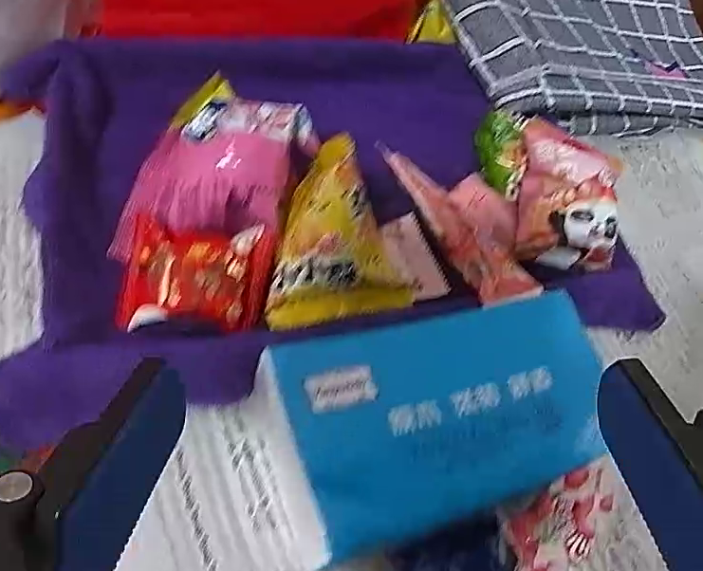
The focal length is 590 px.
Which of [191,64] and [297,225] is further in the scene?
[191,64]

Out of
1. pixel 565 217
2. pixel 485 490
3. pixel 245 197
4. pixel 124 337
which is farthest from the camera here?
pixel 565 217

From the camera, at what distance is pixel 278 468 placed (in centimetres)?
23.9

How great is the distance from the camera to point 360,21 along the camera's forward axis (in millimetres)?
374

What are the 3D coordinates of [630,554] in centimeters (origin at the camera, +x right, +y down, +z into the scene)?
(14.6, 15.1, 26.7)

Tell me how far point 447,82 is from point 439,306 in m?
0.20

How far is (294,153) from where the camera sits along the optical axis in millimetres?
279

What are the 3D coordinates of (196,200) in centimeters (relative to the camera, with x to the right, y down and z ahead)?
(-7.1, -3.8, 26.0)

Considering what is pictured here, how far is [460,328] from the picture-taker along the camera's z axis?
252mm

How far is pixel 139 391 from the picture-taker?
9.9 cm

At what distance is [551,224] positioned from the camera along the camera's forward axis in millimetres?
302

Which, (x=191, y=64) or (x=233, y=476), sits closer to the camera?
(x=233, y=476)

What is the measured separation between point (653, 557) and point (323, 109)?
0.34 m

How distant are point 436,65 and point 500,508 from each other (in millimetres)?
309

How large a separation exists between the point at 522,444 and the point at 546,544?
0.188 ft

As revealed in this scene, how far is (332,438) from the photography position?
0.21 metres

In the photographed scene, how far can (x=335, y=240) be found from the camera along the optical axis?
25.4 centimetres

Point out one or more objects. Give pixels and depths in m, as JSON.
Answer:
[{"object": "purple cloth tray", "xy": [82, 213], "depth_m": 0.275}, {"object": "folded grey checked cloth", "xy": [575, 14], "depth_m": 0.439}, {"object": "pink-and-white packet", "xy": [556, 526], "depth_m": 0.236}, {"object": "blue tissue pack", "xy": [433, 432], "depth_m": 0.221}, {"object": "panda", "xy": [580, 223], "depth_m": 0.301}]
